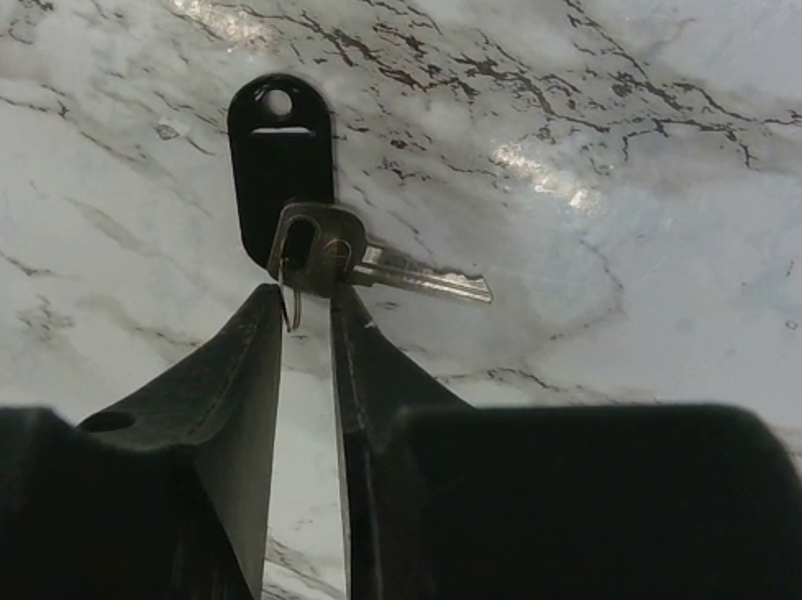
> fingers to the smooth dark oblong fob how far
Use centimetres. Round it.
About 4 centimetres.
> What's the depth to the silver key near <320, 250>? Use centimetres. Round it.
About 15 centimetres.
